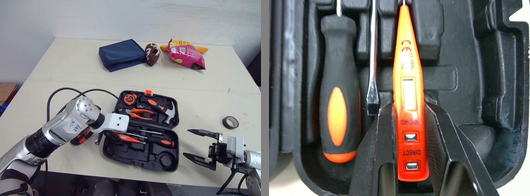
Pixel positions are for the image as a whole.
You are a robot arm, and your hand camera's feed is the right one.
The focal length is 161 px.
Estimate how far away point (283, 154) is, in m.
0.099
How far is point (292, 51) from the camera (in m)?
0.099
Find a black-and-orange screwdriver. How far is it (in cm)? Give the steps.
Pixel: (338, 106)
Edge pixels: (321, 81), (358, 81)
Apparent size = 358 - 321 = 37 px
Actual size: about 2.3 cm
Distance = focal length * actual size / apparent size = 161 * 2.3 / 37 = 10.0 cm
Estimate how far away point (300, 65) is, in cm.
9.8
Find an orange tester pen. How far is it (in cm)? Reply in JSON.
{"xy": [408, 87], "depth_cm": 9.2}
